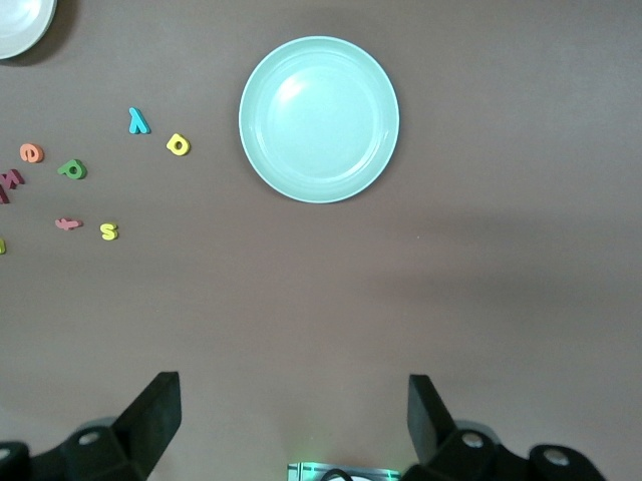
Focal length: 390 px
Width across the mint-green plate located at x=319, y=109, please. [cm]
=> 19.8 cm
